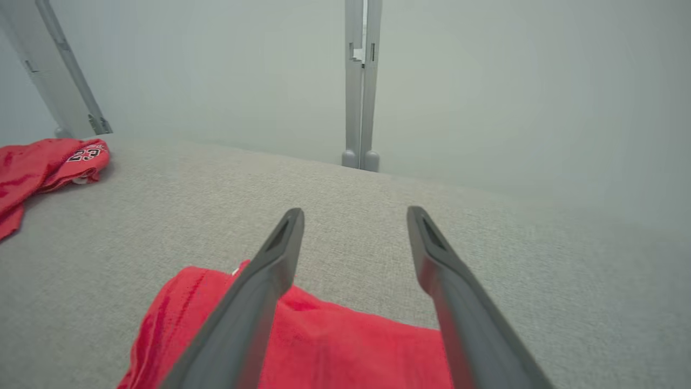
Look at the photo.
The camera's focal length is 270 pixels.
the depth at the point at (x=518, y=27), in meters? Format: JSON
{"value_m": 0.493}

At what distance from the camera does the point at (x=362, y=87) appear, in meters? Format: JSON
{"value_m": 0.654}

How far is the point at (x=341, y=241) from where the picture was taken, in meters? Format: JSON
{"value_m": 0.283}

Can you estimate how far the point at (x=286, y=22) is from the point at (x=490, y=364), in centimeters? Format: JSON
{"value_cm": 72.9}

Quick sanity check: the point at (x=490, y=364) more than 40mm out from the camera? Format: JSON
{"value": true}

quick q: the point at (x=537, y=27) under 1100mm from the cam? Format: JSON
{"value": true}

